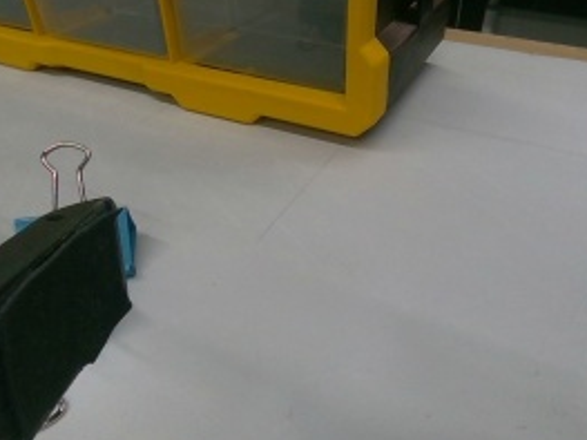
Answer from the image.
Check whether the distance from the camera to the spot at <347, 88> is below 170 mm.
(A) No
(B) Yes
(A) No
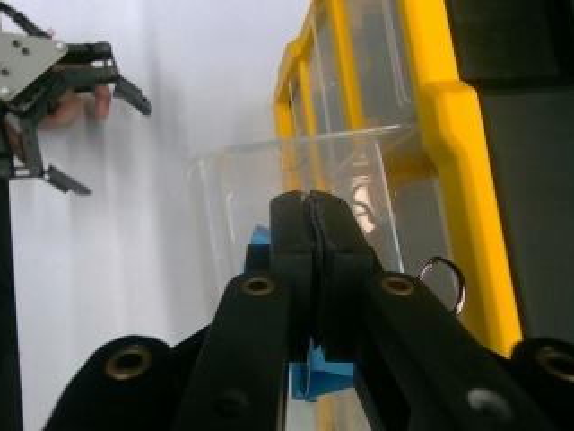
Check whether the distance from the camera to the spot at <305, 58> is below 700 mm.
(A) No
(B) Yes
(B) Yes
